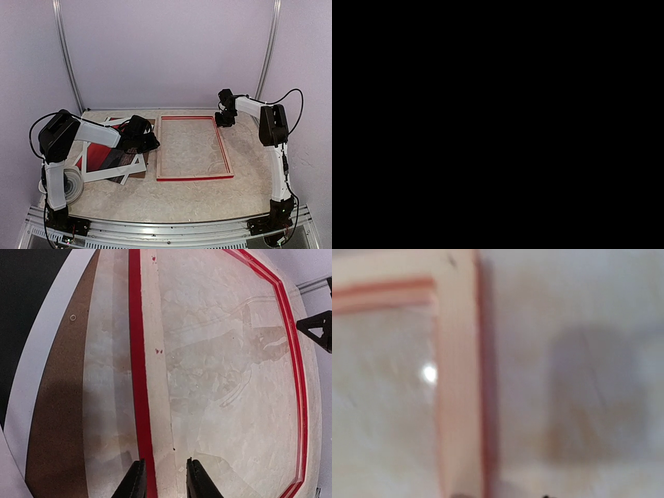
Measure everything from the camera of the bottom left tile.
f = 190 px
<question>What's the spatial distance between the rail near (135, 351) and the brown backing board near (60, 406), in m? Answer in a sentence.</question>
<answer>distance from the rail near (135, 351) to the brown backing board near (60, 406) is roughly 0.062 m</answer>
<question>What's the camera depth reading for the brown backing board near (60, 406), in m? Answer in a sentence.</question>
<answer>The brown backing board near (60, 406) sits 0.097 m from the camera.</answer>
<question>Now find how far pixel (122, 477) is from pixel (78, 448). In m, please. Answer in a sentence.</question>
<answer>The straight-line distance between pixel (78, 448) and pixel (122, 477) is 0.036 m.</answer>
